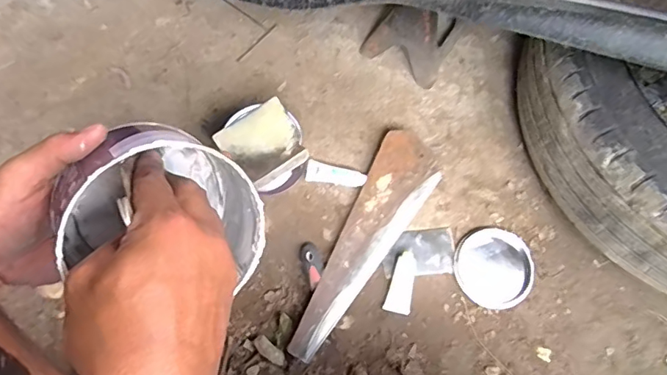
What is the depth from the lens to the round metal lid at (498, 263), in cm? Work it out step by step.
Edge pixels: (494, 226), (494, 310)
True size parallel to the image plane ≈ 12.9 cm
Size in the image = 310 - 226 = 84 px
Focal length ≈ 500 px
Depth = focal length · true size / size in the image = 500 · 12.9 / 84 = 76.8 cm
